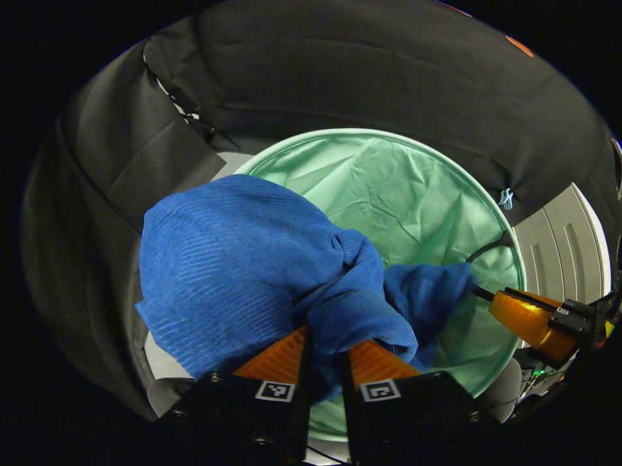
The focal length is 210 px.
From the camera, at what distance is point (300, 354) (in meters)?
0.099

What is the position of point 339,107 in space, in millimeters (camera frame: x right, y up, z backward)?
(89, 492, -589)

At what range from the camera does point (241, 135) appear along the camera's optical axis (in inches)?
30.45

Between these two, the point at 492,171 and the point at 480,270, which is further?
the point at 492,171

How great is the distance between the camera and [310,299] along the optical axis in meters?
0.143

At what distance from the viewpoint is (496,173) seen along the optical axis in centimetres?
60.7

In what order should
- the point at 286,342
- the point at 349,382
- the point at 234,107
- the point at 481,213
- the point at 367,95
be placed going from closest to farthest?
the point at 349,382
the point at 286,342
the point at 481,213
the point at 367,95
the point at 234,107

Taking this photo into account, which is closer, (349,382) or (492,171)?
(349,382)

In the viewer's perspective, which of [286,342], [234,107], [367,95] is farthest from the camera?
[234,107]

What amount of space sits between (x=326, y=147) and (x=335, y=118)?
534mm

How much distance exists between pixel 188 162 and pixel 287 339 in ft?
2.669

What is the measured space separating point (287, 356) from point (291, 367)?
1.0 centimetres

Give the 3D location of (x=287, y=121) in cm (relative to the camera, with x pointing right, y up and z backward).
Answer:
(-9.6, 48.5, -68.5)

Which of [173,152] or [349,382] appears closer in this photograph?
[349,382]

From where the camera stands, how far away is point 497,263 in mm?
221

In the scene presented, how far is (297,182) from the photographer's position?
26.9 cm

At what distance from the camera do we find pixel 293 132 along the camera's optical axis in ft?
2.425

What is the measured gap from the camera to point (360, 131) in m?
0.232

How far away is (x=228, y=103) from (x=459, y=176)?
81.1 centimetres

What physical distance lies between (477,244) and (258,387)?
34.0 centimetres

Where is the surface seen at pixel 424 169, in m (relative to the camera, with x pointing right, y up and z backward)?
(0.168, 0.109, -0.263)

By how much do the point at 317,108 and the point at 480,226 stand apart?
0.660 m

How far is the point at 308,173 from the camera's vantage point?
26.6 cm
